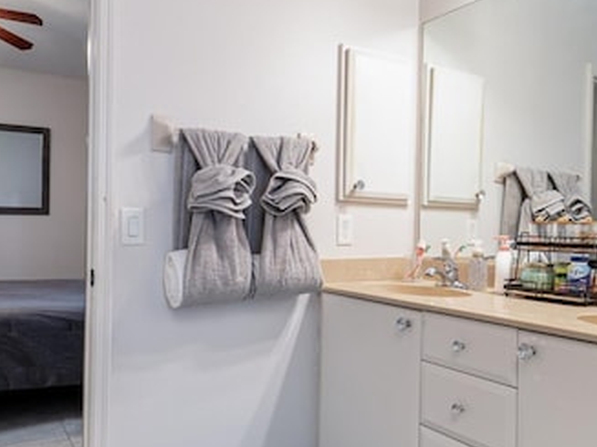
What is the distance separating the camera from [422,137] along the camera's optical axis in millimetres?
2307

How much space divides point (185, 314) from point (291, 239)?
1.47 feet

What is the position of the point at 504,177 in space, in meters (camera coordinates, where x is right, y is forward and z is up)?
(0.79, 2.12, 0.18)

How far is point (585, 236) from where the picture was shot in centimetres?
183

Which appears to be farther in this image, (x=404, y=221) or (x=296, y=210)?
(x=404, y=221)

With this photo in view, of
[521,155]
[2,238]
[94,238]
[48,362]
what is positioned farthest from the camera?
[2,238]

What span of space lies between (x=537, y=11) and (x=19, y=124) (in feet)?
14.3

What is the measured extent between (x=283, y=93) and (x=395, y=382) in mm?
1095

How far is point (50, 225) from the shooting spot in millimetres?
4850

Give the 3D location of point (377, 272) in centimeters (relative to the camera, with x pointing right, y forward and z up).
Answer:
(32, 222, -21)

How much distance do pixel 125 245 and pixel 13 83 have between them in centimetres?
388

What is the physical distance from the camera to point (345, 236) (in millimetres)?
2144

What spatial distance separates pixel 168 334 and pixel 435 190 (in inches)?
49.9

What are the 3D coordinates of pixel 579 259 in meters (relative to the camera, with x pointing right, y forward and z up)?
(0.90, 1.79, -0.12)

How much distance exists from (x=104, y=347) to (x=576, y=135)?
1760mm

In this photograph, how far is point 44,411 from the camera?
292 cm

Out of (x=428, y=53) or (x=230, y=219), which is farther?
(x=428, y=53)

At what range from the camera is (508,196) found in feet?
6.93

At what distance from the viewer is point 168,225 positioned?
1.73 metres

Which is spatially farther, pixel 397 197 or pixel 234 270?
pixel 397 197

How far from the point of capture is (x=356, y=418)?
72.4 inches

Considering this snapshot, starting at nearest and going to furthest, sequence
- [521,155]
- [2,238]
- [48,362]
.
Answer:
[521,155] → [48,362] → [2,238]

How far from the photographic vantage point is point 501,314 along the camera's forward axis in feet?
4.61
